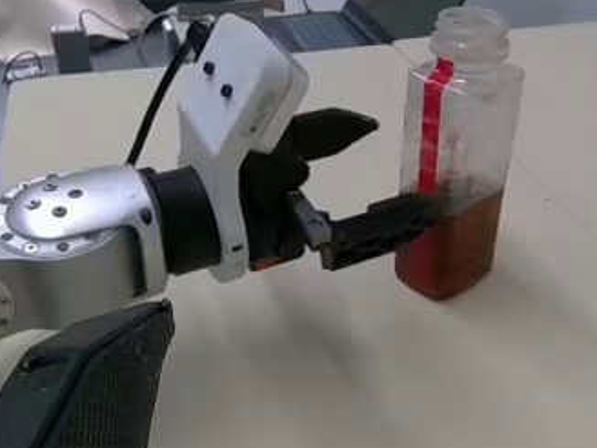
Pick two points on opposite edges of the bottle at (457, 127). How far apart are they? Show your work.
Real size ≈ 15.7 cm
Edges: (430, 297), (478, 7)
Apparent size = √((478 − 430)² + (297 − 7)²) = 294 px
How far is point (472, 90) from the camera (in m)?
0.348
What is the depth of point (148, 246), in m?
0.300
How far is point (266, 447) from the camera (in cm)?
32.7
